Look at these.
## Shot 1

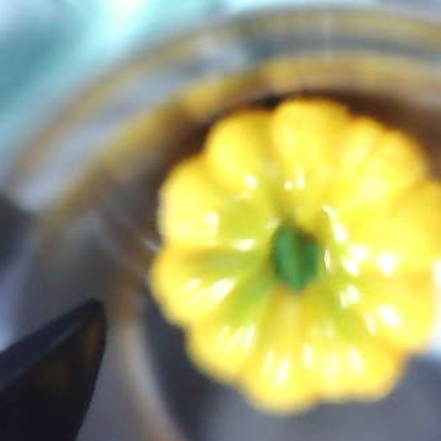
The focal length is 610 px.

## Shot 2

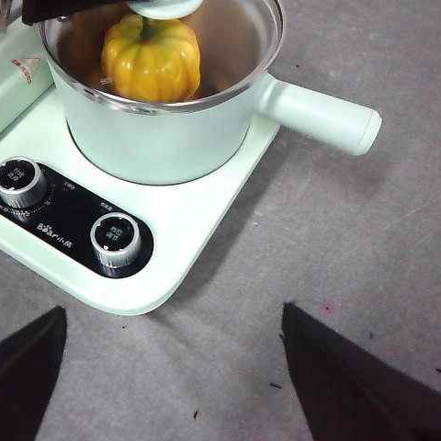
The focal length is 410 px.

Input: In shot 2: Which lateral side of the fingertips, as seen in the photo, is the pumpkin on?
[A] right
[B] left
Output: [B]
